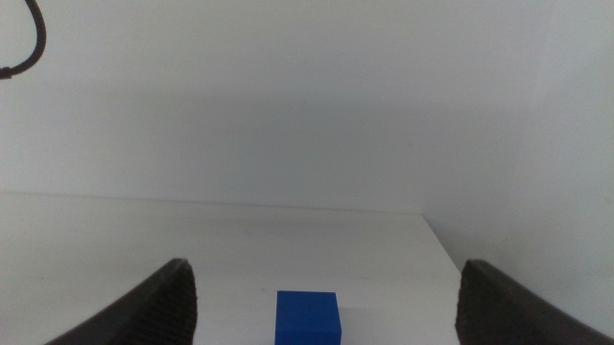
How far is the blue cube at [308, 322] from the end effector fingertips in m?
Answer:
0.232
